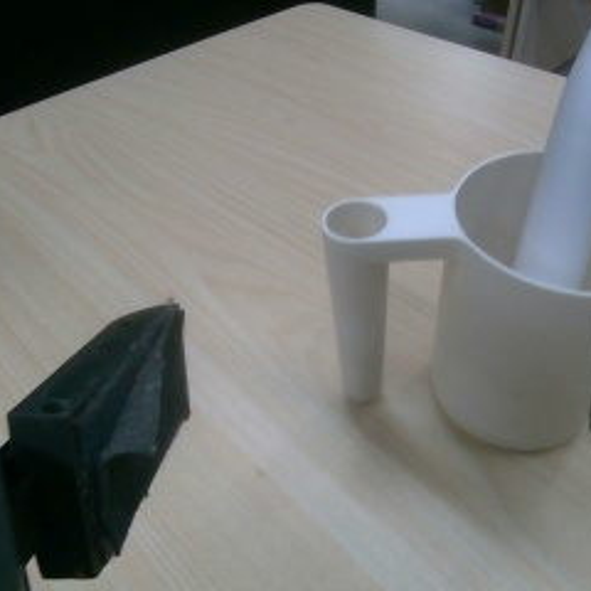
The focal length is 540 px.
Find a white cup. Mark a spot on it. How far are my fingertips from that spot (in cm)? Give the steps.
Where the fingertips would meet: at (381, 326), depth ≈ 11.2 cm
White cup: at (518, 326), depth ≈ 16.4 cm
Ahead = object depth - fingertip depth = 16.4 - 11.2 = 5.2 cm
Right of the fingertips ≈ 4.6 cm
Down from the fingertips ≈ 0.3 cm
Distance = √(ahead² + right² + down²) = √(5.2² + 4.6² + 0.3²) = 6.9 cm
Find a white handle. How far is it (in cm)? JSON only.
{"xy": [380, 230], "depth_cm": 17.4}
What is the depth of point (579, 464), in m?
0.217
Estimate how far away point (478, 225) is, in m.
0.206
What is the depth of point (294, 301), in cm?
28.4
